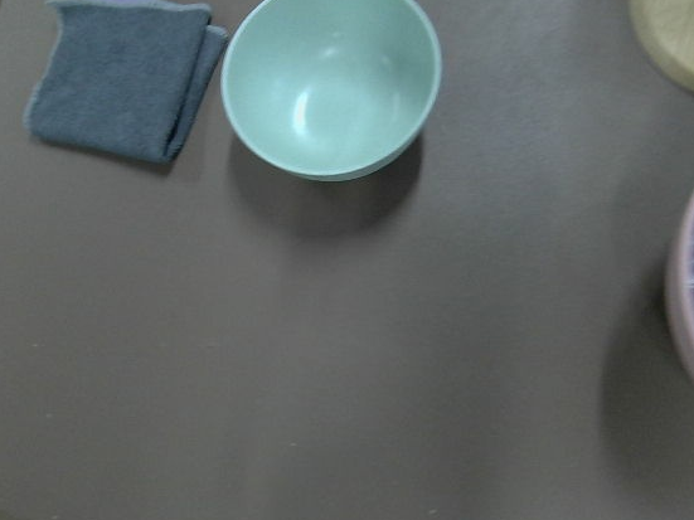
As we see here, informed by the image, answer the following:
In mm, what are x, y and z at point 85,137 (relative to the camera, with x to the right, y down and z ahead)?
(-195, -91, 433)

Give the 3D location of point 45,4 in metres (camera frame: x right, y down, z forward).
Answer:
(-0.242, -0.206, 0.469)

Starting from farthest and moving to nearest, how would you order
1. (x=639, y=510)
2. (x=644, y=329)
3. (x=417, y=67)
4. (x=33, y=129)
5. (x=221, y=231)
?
(x=33, y=129)
(x=221, y=231)
(x=417, y=67)
(x=644, y=329)
(x=639, y=510)

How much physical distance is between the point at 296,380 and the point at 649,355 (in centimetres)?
21.3

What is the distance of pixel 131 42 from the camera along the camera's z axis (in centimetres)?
44.1

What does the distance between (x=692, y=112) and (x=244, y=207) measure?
0.970 feet

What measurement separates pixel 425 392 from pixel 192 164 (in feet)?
0.744

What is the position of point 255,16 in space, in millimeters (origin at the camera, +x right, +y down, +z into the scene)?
(-59, -157, 380)

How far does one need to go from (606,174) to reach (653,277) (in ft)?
0.230

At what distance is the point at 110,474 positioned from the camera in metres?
0.376

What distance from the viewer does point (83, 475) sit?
0.379m

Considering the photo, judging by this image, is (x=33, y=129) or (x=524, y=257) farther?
(x=33, y=129)

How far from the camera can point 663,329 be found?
1.130ft

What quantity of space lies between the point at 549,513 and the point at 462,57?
29.5cm

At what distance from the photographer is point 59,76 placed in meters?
0.449

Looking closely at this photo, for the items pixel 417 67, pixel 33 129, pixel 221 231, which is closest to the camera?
pixel 417 67

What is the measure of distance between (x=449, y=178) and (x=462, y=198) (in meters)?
0.017

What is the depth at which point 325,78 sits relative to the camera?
410mm

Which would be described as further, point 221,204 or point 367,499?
point 221,204

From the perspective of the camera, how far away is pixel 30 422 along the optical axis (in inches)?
15.48

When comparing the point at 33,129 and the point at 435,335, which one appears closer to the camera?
the point at 435,335

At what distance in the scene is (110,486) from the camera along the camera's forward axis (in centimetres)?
37.4

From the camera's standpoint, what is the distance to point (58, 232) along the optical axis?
0.422 m
